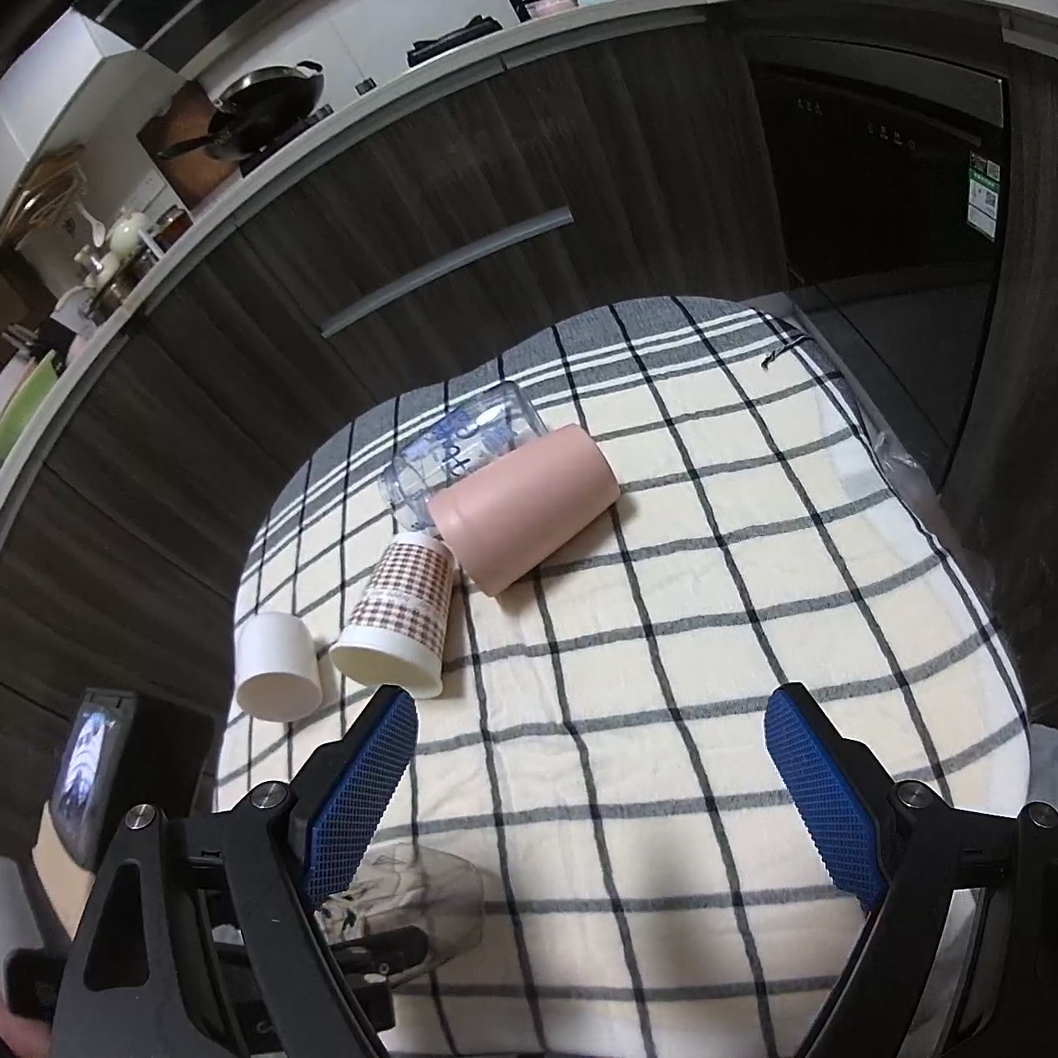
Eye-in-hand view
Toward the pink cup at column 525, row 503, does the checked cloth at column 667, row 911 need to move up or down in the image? up
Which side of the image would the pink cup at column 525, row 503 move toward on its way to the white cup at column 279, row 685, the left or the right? left
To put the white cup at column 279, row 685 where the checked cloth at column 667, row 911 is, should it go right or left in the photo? right
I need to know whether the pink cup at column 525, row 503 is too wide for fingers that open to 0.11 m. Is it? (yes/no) no
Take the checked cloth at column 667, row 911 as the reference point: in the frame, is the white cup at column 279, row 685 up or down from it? up
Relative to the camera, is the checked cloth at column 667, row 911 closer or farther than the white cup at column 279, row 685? closer
